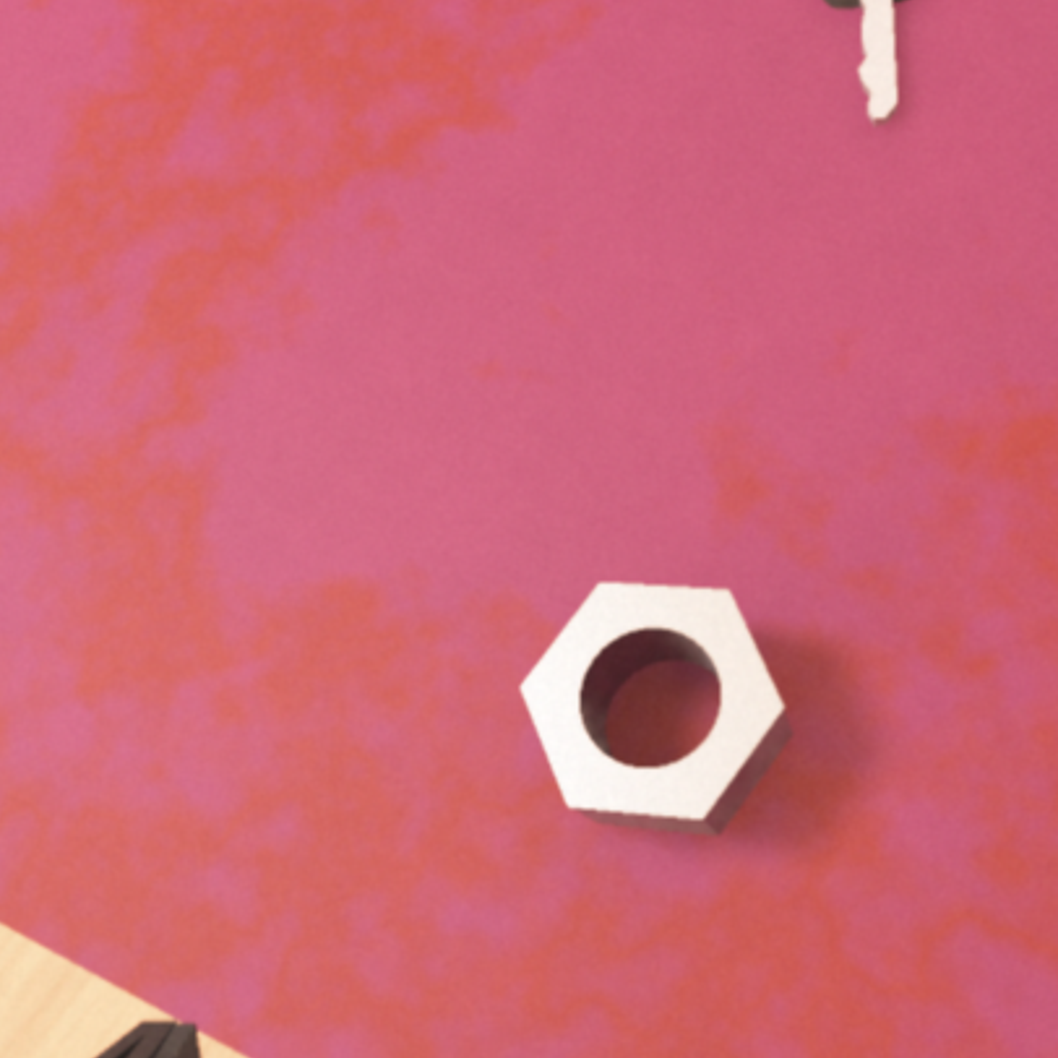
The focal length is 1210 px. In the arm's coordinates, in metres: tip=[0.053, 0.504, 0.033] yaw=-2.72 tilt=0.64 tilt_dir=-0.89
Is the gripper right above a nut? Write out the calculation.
Nut: at (624, 650)
Spot straight below the gripper: (748, 1031)
Offset right in the image ≈ -0.020 m
Offset up in the image ≈ 0.064 m
Image right, in the arm's axes = (cos(yaw), sin(yaw)) = (cos(-2.72), sin(-2.72)) = (-0.912, -0.409)
Image up, in the arm's axes = (-sin(yaw), cos(yaw)) = (0.409, -0.912)
Move = offset right × image right + offset up × image up = -0.020 × (-0.912, -0.409) + 0.064 × (0.409, -0.912) = (0.044, -0.050) m
New position = tip + move = (0.053, 0.504) + (0.044, -0.050) = (0.097, 0.454) m
Distance to move = √(0.044² + (-0.050)²) = 0.067 m
Lined up (within 0.02 m)? 0.067 ≥ 0.02, so no
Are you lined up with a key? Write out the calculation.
Key: at (874, 50)
Spot straight below the gripper: (748, 1031)
Offset right in the image ≈ 0.027 m
Offset up in the image ≈ 0.190 m
Image right, in the arm's axes = (cos(yaw), sin(yaw)) = (cos(-2.72), sin(-2.72)) = (-0.912, -0.409)
Image up, in the arm's axes = (-sin(yaw), cos(yaw)) = (0.409, -0.912)
Move = offset right × image right + offset up × image up = 0.027 × (-0.912, -0.409) + 0.190 × (0.409, -0.912) = (0.053, -0.184) m
New position = tip + move = (0.053, 0.504) + (0.053, -0.184) = (0.106, 0.320) m
Distance to move = √(0.053² + (-0.184)²) = 0.191 m
Lined up (within 0.02 m)? 0.191 ≥ 0.02, so no
